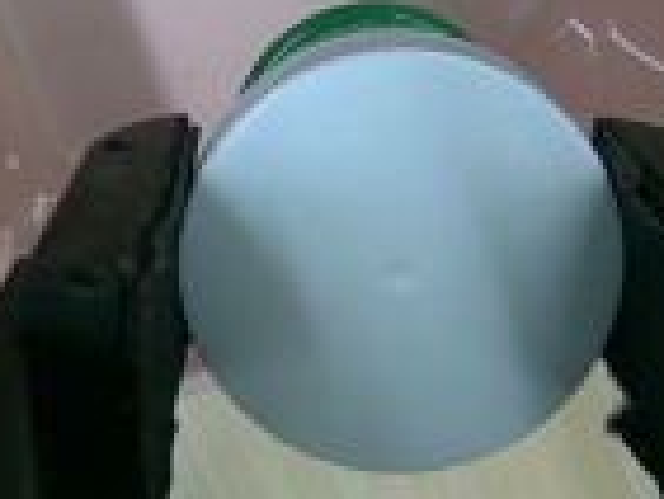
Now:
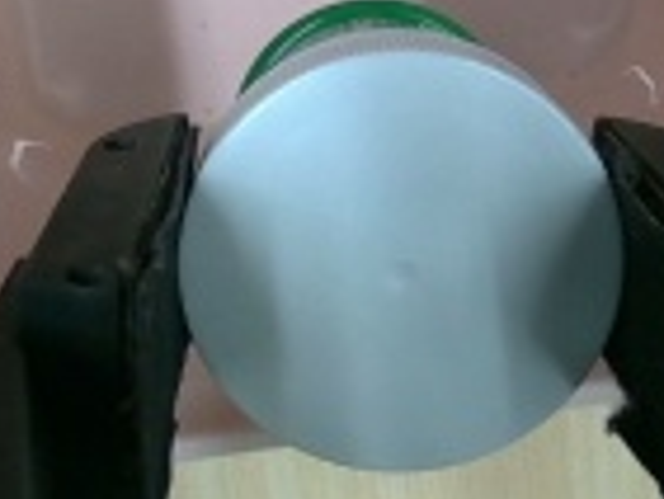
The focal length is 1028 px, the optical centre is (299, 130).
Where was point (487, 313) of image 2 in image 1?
moved
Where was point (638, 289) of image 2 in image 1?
on the gripper
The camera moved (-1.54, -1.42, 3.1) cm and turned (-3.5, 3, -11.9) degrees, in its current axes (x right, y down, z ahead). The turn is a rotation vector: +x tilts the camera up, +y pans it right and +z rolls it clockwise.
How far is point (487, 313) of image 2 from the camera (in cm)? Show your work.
Match in image 1: it moved, so can't triangulate
Estimated depth ≈ 8.1 cm
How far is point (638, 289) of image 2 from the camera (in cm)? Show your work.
Match in image 1: it moves with the camera, so can't triangulate
Estimated depth ≈ 8.1 cm
